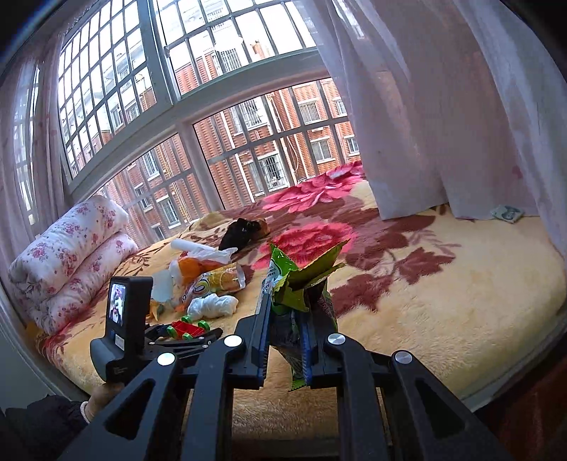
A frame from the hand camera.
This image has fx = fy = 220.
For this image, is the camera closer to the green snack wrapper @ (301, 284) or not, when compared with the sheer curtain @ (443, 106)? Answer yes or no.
Yes

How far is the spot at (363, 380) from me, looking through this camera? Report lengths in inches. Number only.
2.2

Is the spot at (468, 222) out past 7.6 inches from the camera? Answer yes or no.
Yes

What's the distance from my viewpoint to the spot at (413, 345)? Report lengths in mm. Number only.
151

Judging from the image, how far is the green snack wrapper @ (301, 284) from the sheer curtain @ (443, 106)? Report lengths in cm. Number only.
46.2

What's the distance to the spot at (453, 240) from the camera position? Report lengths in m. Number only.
0.276

